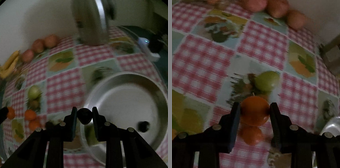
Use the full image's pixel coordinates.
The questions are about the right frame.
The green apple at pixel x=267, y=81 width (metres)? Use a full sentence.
Measured across, the green apple at pixel x=267, y=81 comes to 0.047 metres.
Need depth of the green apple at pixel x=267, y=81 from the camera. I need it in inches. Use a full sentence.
In camera coordinates, the green apple at pixel x=267, y=81 has a depth of 8.6 inches.
